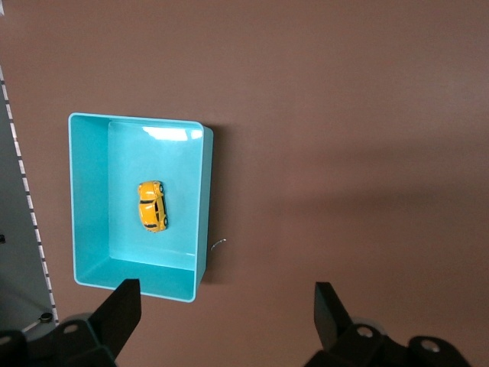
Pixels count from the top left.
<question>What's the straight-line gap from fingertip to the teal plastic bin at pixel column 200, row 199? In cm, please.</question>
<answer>Approximately 36.6 cm</answer>
